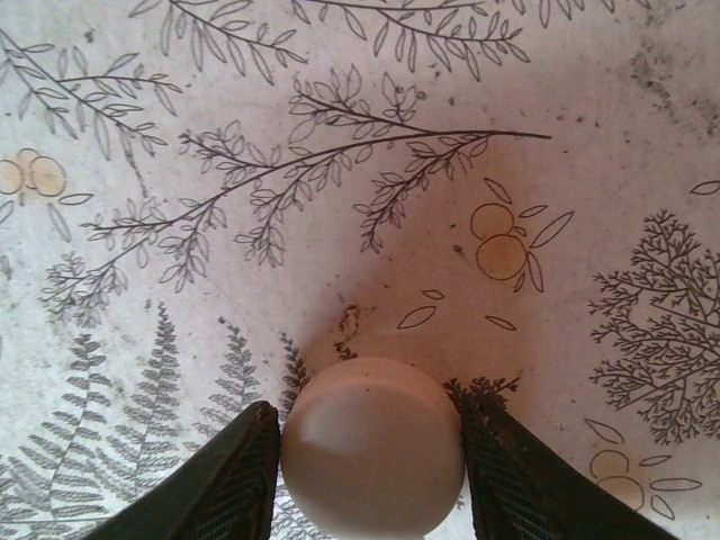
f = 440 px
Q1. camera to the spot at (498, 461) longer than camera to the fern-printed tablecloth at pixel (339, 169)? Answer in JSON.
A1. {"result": false}

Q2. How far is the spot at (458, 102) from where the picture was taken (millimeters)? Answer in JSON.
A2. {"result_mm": 88}

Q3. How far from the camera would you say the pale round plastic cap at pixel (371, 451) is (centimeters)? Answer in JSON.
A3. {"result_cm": 9}

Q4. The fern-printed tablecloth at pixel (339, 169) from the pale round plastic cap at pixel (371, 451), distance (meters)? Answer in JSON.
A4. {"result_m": 0.06}

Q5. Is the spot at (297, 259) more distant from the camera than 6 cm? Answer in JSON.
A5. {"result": true}

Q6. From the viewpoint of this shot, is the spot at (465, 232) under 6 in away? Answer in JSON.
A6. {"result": true}

